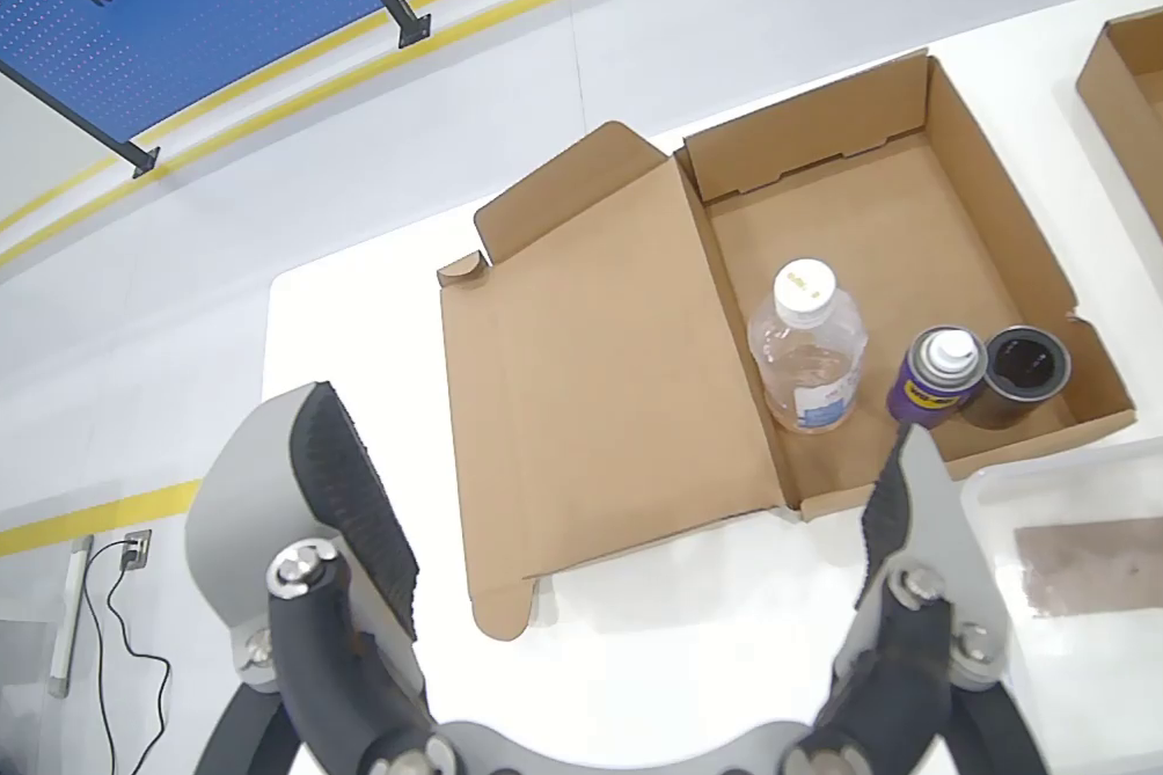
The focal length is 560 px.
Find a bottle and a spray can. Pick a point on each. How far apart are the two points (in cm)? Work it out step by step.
Bottle: at (805, 336), depth ≈ 29.6 cm
Spray can: at (944, 362), depth ≈ 32.0 cm
Difference in the image plane ≈ 9.0 cm
Depth difference = 32.0 - 29.6 = 2.4 cm
Total distance = sqrt(difference in the image plane^2 + depth difference^2) = sqrt(9.0^2 + 2.4^2) = 9.3 cm
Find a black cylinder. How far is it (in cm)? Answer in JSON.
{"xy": [1028, 374], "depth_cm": 34.8}
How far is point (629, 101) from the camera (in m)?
1.658
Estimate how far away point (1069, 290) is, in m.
0.350
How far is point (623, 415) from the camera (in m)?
0.436
